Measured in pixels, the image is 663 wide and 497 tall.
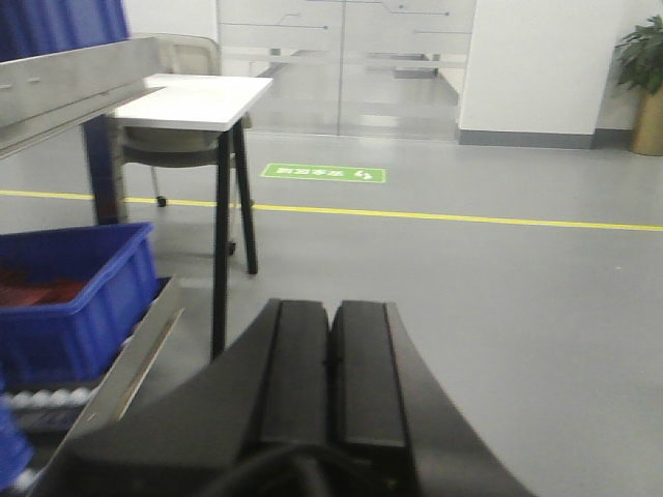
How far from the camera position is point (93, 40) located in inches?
39.43

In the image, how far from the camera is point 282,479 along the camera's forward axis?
69 millimetres

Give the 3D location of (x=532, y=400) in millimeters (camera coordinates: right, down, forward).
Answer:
(570, 467, 1373)

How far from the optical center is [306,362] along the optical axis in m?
0.10

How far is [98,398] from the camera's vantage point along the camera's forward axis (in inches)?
41.18

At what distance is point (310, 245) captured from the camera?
2271mm

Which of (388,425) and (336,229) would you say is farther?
(336,229)

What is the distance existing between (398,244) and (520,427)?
1100 millimetres

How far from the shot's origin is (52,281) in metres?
1.30

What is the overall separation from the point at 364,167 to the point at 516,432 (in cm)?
251.4

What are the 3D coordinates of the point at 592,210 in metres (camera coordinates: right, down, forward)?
(1.515, -0.082, 2.858)

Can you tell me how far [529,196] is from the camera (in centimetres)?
299.2

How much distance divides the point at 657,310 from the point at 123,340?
174.8cm

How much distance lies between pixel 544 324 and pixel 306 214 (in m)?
1.34

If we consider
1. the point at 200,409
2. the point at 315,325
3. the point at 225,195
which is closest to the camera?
the point at 200,409

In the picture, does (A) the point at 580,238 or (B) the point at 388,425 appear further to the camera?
(A) the point at 580,238

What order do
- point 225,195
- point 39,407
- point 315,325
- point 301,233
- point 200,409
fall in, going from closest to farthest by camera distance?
point 200,409
point 315,325
point 39,407
point 225,195
point 301,233

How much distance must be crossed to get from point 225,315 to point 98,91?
0.66 meters

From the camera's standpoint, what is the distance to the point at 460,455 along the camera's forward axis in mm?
73

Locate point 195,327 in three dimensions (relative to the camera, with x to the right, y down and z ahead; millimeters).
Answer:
(-396, 327, 1633)

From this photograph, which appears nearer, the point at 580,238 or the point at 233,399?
the point at 233,399

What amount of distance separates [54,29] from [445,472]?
3.105 feet

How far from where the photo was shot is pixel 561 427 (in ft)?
4.25
